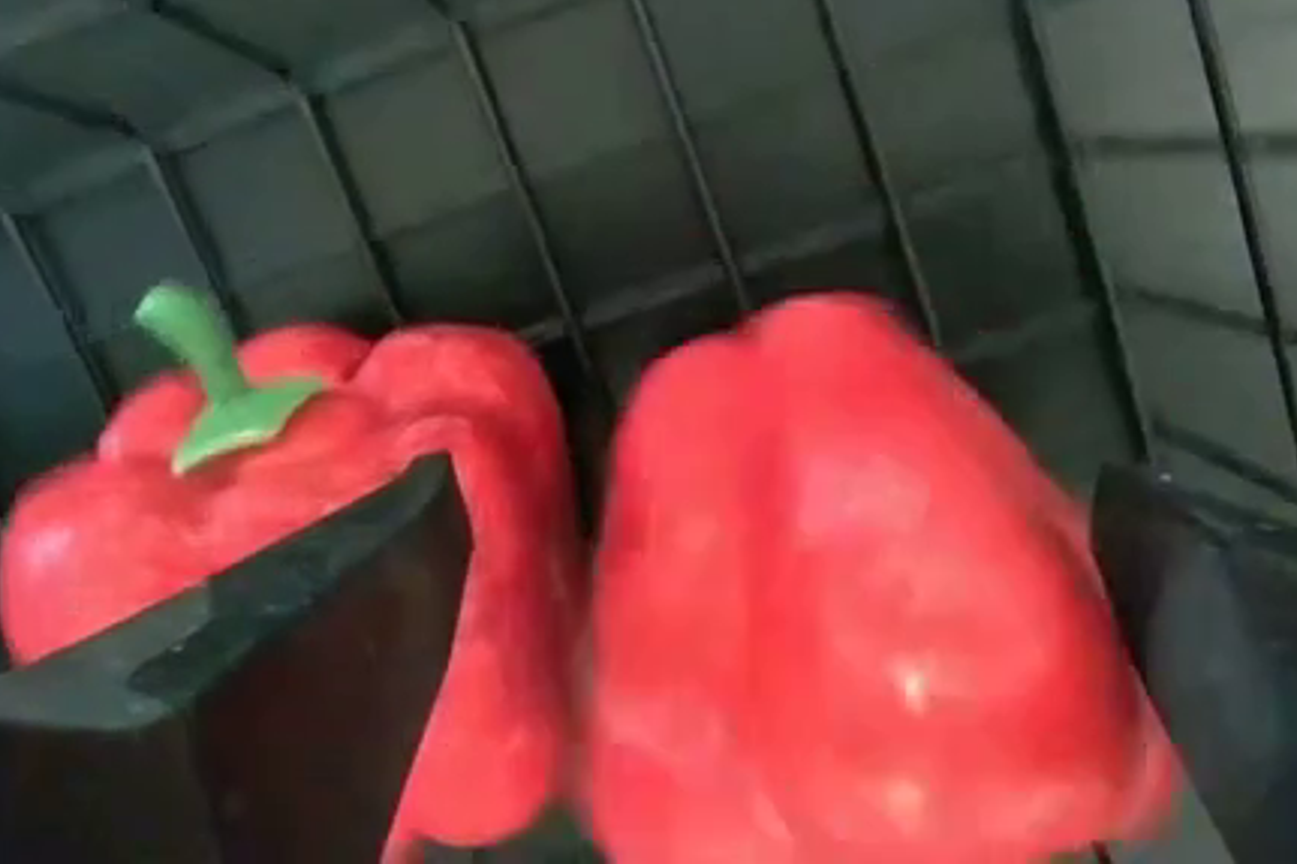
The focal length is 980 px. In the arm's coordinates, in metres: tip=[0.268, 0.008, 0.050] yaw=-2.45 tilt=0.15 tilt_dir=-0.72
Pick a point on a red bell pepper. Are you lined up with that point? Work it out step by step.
Red bell pepper: at (865, 702)
Spot straight below the gripper: (787, 500)
Offset right in the picture ~ 0.006 m
Offset up in the picture ~ -0.013 m
Picture right, in the arm's axes = (cos(yaw), sin(yaw)) = (cos(-2.45), sin(-2.45)) = (-0.770, -0.638)
Picture up, in the arm's axes = (-sin(yaw), cos(yaw)) = (0.638, -0.770)
Move = offset right * picture right + offset up * picture up = 0.006 * (-0.770, -0.638) + (-0.013) * (0.638, -0.770) = (-0.013, 0.006) m
New position = tip + move = (0.268, 0.008) + (-0.013, 0.006) = (0.255, 0.014) m
Length of the move = sqrt((-0.013)**2 + 0.006**2) = 0.014 m
Lined up (within 0.02 m)? 0.014 < 0.02, so yes
